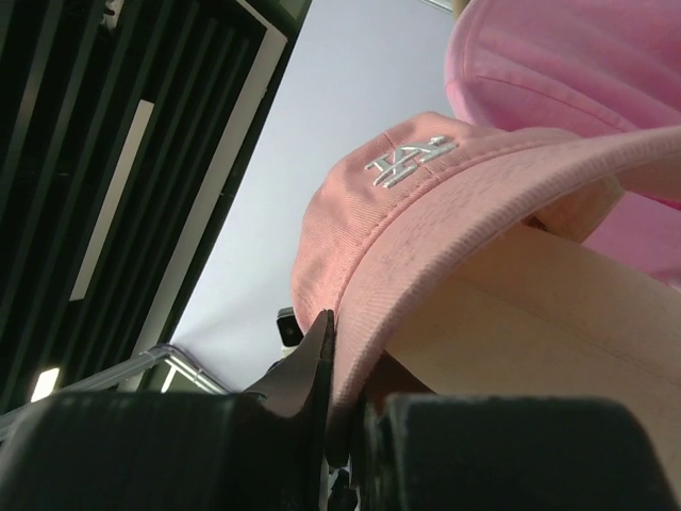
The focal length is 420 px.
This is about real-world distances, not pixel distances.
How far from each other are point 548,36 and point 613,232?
16.2cm

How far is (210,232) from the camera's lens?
2.740 meters

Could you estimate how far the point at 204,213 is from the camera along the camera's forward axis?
2679mm

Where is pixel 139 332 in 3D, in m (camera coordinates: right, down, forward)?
(-1.471, 0.520, 2.979)

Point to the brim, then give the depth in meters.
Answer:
(446, 213), 0.099 meters

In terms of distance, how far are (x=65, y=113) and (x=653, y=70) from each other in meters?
1.881

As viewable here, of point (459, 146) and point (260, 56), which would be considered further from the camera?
point (260, 56)

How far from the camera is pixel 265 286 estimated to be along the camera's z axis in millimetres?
1008

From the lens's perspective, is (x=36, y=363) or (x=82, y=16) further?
(x=36, y=363)

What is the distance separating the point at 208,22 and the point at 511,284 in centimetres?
221.2

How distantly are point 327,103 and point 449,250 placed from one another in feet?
2.863

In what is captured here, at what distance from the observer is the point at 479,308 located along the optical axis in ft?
0.545

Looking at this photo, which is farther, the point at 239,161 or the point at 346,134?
the point at 239,161

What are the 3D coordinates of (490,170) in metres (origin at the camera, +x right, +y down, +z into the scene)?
(0.038, -0.023, 0.107)

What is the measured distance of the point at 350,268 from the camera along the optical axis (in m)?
0.128

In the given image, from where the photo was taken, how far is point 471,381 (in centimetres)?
15.6

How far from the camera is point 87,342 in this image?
8.255ft

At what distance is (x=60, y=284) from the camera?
2.104 m
